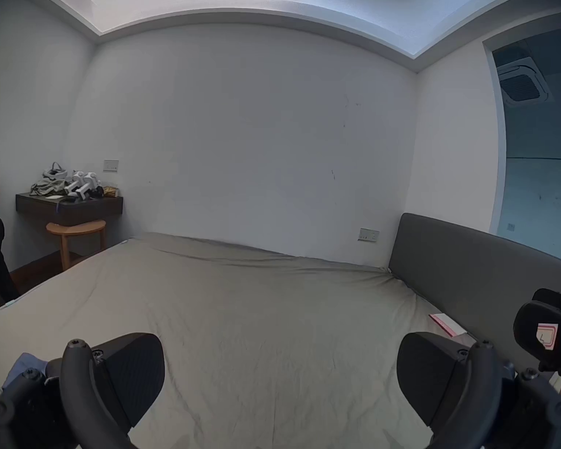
Which is farther from the spot the photo was taken from, pixel <265, 287> or pixel <332, 124>?
=> My answer is pixel <332, 124>.
Compare the depth of pixel <346, 61> and pixel <295, 391>; which is closer to the camera?
=> Pixel <295, 391>, it seems.
Give an estimate of the distance between pixel <206, 130> and pixel <332, 124>.
=> The distance is about 3.0 ft.
